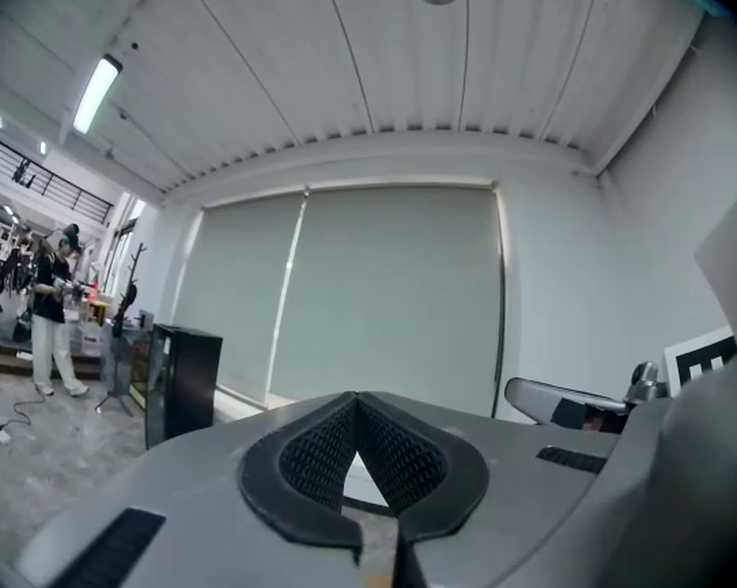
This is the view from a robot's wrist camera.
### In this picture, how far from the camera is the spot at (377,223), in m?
1.64

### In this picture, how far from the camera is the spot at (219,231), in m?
2.05

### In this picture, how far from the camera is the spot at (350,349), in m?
1.47

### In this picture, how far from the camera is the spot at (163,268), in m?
1.90

